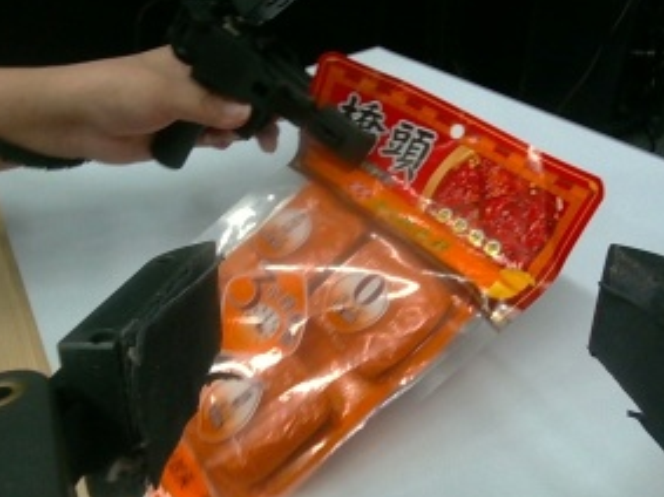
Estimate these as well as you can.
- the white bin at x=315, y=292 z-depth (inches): white bin not visible
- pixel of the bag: x=350, y=310
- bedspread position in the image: not in this picture
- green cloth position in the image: not visible
